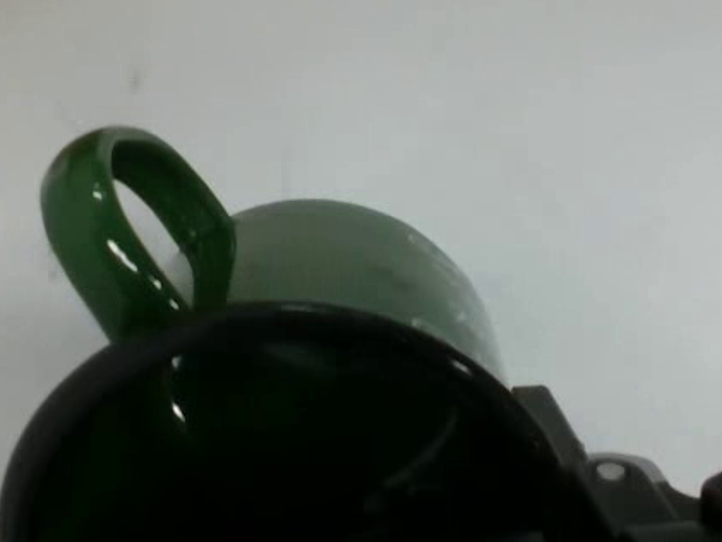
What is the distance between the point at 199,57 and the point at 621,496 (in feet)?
0.693

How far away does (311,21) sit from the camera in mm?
310

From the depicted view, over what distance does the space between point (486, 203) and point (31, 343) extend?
0.144 m

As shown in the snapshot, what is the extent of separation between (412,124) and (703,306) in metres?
0.097

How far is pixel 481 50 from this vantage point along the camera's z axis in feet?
0.995

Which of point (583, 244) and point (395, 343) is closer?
point (395, 343)

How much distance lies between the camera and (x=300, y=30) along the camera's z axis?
1.017 ft

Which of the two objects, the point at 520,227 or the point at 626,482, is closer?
the point at 626,482

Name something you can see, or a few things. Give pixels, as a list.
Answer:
- glossy green mug (302, 427)

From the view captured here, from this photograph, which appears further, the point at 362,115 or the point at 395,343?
the point at 362,115

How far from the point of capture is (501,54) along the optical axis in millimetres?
302

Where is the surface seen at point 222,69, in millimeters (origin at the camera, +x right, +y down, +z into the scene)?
(-41, -60, 312)

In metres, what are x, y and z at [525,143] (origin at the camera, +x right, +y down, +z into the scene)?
(0.047, -0.036, 0.301)

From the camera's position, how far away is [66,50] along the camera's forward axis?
31.8cm

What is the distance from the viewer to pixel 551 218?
0.980 ft

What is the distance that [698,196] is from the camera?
0.964 ft

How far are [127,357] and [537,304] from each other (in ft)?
0.585

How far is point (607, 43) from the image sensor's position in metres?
0.299
